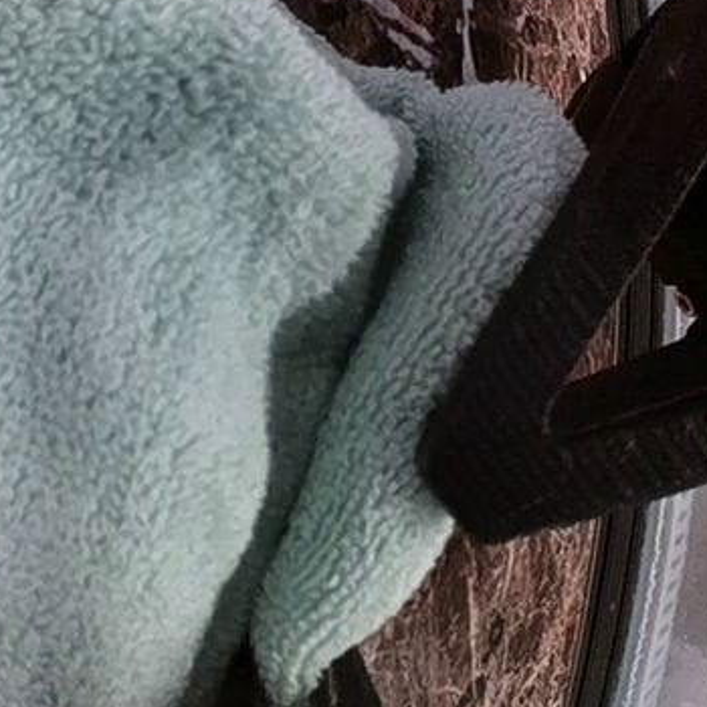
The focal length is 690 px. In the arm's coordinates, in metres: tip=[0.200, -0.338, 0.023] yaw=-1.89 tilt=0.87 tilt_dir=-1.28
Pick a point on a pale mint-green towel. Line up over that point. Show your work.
Pale mint-green towel: at (71, 291)
Where the gripper would land: (277, 652)
Offset right in the image ≈ -0.031 m
Offset up in the image ≈ 0.054 m
Image right, in the arm's axes = (cos(yaw), sin(yaw)) = (cos(-1.89), sin(-1.89)) = (-0.314, -0.949)
Image up, in the arm's axes = (-sin(yaw), cos(yaw)) = (0.949, -0.314)
Move = offset right × image right + offset up × image up = -0.031 × (-0.314, -0.949) + 0.054 × (0.949, -0.314) = (0.061, 0.012) m
Target = tip + move = (0.200, -0.338) + (0.061, 0.012) = (0.261, -0.326) m
Length of the move = √(0.061² + 0.012²) = 0.062 m
Lined up before the move (within 0.02 m)? 0.062 ≥ 0.02, so no
